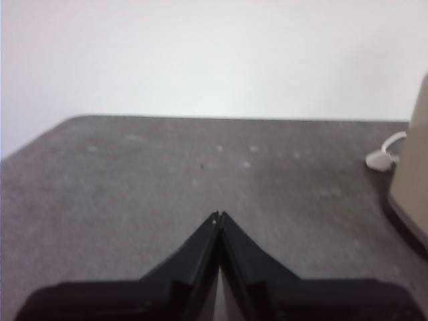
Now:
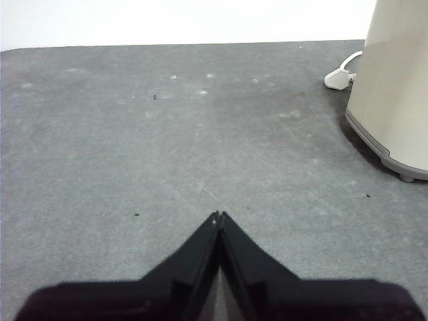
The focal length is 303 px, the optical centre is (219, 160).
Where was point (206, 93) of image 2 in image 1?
[249, 165]
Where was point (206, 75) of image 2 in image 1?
[250, 148]
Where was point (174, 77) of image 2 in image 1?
[221, 148]
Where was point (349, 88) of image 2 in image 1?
[391, 171]
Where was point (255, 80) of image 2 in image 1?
[297, 155]
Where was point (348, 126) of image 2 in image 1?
[390, 209]
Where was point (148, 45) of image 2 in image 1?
[198, 118]
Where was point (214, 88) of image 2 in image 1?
[257, 161]
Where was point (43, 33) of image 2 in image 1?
[111, 104]
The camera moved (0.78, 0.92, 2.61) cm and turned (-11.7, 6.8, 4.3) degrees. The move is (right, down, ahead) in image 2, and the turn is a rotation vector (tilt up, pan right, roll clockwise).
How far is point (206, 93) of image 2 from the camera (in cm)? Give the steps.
In image 1: (249, 165)
Lens distortion: small
Corrected for the turn = (249, 165) rotated by (11.7, -6.8, -4.3) degrees = (211, 102)
Disparity in y = 102 − 93 = 9 px, too small to triangulate
Depth by eye ≈ 48.6 cm
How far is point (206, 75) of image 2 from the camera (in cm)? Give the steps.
In image 1: (250, 148)
Lens distortion: small
Corrected for the turn = (250, 148) rotated by (11.7, -6.8, -4.3) degrees = (211, 84)
Disparity in y = 84 − 75 = 9 px, too small to triangulate
Depth by eye ≈ 54.5 cm
